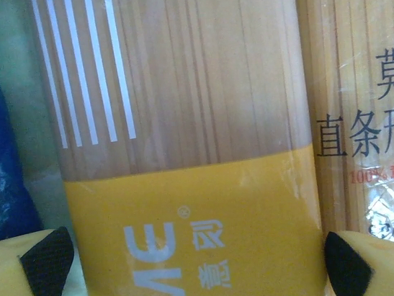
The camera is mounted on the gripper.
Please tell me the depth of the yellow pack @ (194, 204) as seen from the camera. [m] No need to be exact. 0.07
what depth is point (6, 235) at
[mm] 90
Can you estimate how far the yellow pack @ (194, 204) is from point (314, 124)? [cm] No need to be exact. 5
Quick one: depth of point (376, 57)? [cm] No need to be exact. 9
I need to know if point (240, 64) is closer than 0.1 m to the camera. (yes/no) Yes
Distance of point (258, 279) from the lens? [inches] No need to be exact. 3
